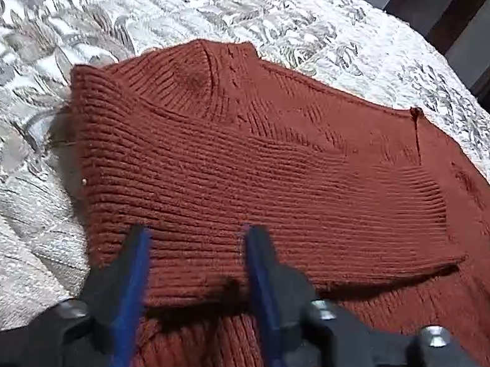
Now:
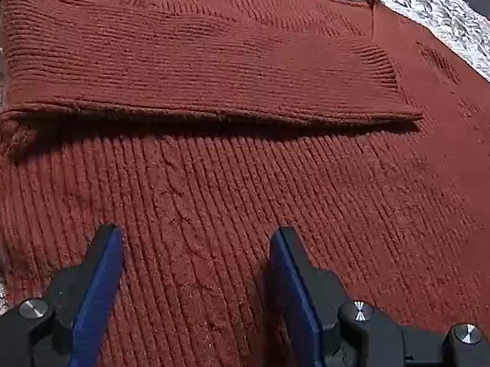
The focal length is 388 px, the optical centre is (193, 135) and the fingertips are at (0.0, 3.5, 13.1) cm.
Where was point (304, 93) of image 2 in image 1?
[386, 247]
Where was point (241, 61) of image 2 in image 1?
[337, 210]
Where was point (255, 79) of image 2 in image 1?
[351, 235]
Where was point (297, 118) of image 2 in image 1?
[384, 278]
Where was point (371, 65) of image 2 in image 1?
[429, 202]
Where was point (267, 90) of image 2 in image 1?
[361, 248]
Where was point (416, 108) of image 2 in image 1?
[460, 250]
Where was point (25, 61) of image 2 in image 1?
[125, 216]
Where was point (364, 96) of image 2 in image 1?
[426, 241]
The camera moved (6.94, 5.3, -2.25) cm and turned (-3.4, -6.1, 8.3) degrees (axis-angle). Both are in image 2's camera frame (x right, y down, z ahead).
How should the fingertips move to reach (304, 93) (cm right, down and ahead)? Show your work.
Same point in image 1: (386, 247)
Lens distortion: too large to triangulate
Estimated depth ≈ 18.9 cm
Right of the camera ≈ 5.6 cm
Down from the camera ≈ -2.1 cm
From the fingertips = (right, down, depth) - fingertips = (5.6, -2.1, 18.9) - (0.0, 3.5, 13.1) = (5.6, -5.6, 5.8) cm
Between the fingers? no
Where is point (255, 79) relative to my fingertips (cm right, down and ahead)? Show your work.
Same point in image 1: (351, 235)
Lens distortion: too large to triangulate
Estimated depth ≈ 18.6 cm
Right of the camera = (x - centre x) * depth / focal length = (255 - 193) * 18.6 / 388 = 3.0 cm
Down from the camera = (y - centre y) * depth / focal length = (79 - 135) * 18.6 / 388 = -2.7 cm
From the fingertips = (right, down, depth) - fingertips = (3.0, -2.7, 18.6) - (0.0, 3.5, 13.1) = (3.0, -6.2, 5.5) cm
Between the fingers? no
